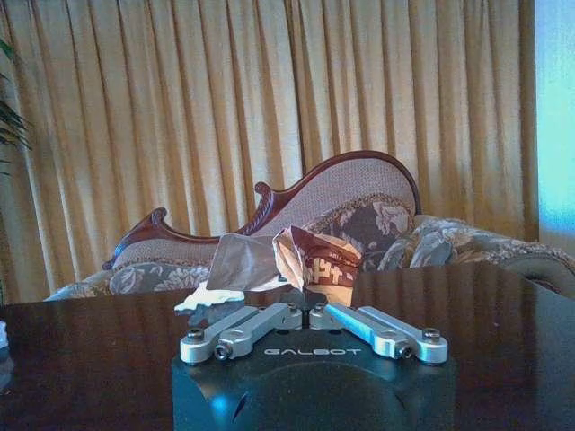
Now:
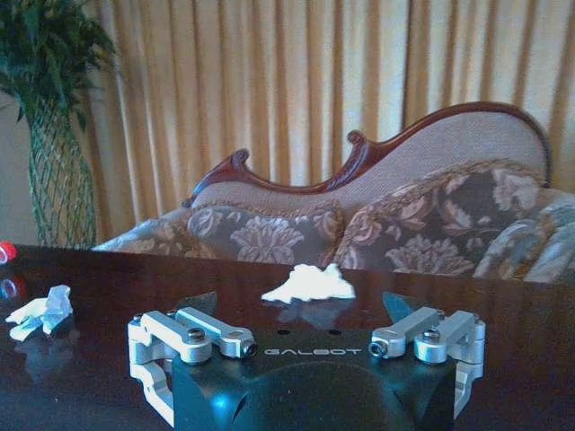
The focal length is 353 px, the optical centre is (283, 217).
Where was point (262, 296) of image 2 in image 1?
[174, 309]
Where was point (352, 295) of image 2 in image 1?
[243, 297]
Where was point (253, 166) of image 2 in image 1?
[172, 223]
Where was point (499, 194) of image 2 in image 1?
[379, 222]
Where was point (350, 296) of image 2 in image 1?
[242, 298]
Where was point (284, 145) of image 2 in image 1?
[201, 201]
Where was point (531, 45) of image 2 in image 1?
[391, 106]
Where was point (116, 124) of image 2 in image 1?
[24, 195]
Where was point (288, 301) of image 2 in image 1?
[195, 308]
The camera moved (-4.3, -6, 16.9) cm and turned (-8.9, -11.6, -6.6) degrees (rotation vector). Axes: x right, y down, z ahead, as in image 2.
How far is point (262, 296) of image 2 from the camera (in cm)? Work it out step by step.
Same point in image 1: (174, 309)
Lens distortion: small
With the camera's turn undone = (174, 309) rotated by (8.9, 11.6, 6.6) degrees = (244, 241)
Shift in y = 241 - 296 = -55 px
Pixels from centre = 241 - 217 = 24 px
Depth = (focal length * move down - pixels from centre * move ahead) / shift = (353 * (-6) - 24 * 16.9) / (-55) = (-2118 - 405.6) / (-55) = -2523.6 / (-55) = 45.9 cm
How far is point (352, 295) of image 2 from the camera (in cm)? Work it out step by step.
Same point in image 1: (243, 297)
Lens distortion: small
With the camera's turn undone = (243, 297) rotated by (8.9, 11.6, 6.6) degrees = (309, 240)
Shift in y = 240 - 295 = -55 px
Pixels from centre = 240 - 217 = 23 px
Depth = (focal length * move down - pixels from centre * move ahead) / shift = (353 * (-6) - 23 * 16.9) / (-55) = (-2118 - 388.7) / (-55) = -2506.7 / (-55) = 45.6 cm
